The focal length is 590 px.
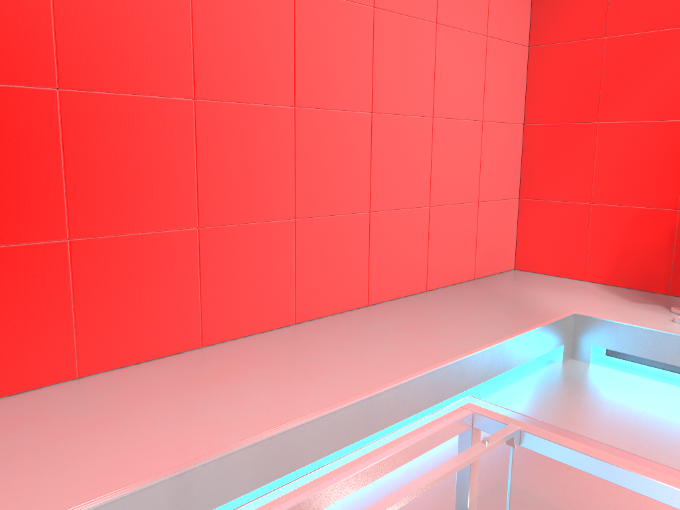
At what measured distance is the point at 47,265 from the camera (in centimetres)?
198

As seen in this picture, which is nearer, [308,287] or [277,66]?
[277,66]

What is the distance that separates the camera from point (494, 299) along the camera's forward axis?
3.29 m

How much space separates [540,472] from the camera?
2.28 feet

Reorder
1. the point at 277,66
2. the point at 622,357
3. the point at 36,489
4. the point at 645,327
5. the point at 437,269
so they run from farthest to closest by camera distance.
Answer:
the point at 437,269 > the point at 622,357 > the point at 645,327 > the point at 277,66 > the point at 36,489

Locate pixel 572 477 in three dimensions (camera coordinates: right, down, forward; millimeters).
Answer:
(270, 259, 686)

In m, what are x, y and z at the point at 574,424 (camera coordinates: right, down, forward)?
(0.93, 0.67, 2.34)

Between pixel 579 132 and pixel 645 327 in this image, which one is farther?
pixel 579 132

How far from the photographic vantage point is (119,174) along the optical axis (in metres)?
2.11

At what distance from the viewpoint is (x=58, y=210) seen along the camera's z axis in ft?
6.49

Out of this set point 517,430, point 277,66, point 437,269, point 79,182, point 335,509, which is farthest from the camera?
point 437,269

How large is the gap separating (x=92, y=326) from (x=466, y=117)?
241cm

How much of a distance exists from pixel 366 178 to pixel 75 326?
154cm

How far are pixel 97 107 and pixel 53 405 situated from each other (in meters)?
1.00

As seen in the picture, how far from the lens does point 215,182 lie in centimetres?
238

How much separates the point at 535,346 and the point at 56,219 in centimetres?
212

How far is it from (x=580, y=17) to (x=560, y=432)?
3509mm

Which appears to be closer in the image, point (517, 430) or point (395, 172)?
point (517, 430)

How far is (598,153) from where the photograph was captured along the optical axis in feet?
11.9

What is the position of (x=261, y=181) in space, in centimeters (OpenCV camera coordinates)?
(-34, -32, 254)

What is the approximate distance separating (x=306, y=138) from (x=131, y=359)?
47.6 inches

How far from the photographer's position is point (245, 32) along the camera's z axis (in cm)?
239

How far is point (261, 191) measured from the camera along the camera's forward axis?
8.35ft
